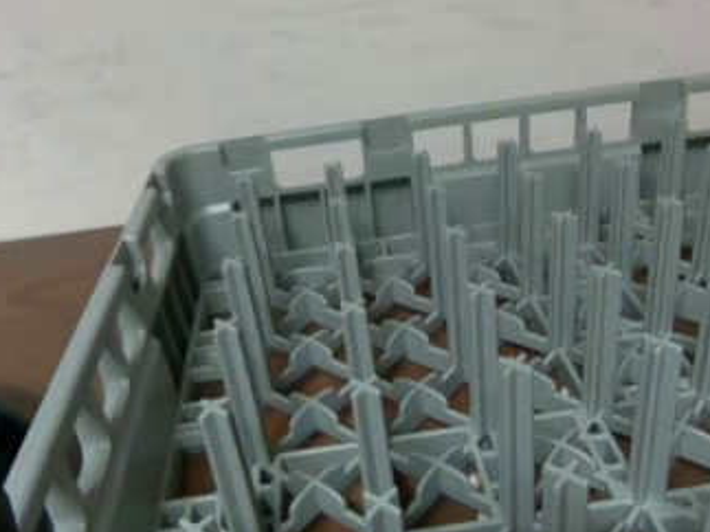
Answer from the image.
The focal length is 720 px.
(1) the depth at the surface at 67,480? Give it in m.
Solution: 0.239 meters
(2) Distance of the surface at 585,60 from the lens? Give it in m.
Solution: 0.576 meters
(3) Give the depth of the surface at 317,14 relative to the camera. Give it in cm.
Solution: 55.0 centimeters
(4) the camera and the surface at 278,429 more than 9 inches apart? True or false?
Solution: true
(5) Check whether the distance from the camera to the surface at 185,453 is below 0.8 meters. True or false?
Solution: true
